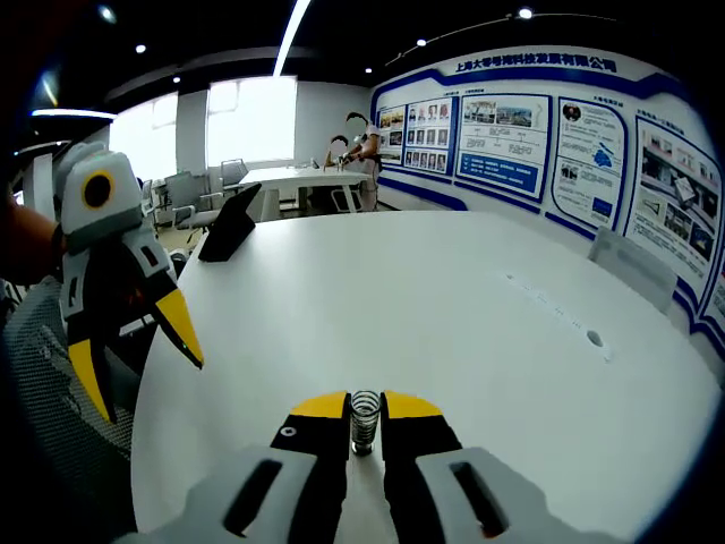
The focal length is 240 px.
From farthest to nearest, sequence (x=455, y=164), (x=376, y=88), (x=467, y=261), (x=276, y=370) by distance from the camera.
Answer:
(x=376, y=88), (x=455, y=164), (x=467, y=261), (x=276, y=370)

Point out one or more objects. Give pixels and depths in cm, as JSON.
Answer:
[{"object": "small metal spring", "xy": [363, 421], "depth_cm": 11.4}]

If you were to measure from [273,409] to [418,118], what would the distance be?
12.376 feet

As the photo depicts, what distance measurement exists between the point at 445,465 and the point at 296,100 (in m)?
4.91

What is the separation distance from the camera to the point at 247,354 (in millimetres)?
219

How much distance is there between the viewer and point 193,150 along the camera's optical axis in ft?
9.80

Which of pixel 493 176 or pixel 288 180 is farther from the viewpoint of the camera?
pixel 493 176

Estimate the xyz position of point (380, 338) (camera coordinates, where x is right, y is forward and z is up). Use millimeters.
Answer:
(14, 259, -65)

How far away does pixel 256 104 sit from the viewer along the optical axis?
310.2cm

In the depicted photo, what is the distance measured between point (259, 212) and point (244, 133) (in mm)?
2654

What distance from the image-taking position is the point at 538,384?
0.629ft

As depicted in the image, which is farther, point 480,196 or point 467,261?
point 480,196

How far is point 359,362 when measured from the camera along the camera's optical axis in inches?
8.91

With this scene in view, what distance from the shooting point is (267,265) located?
15.45 inches

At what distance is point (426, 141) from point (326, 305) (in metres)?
3.38

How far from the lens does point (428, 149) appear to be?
2.89m

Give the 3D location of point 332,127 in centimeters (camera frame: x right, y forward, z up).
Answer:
(-66.9, 390.1, 293.4)

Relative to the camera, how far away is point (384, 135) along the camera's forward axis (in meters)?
3.79
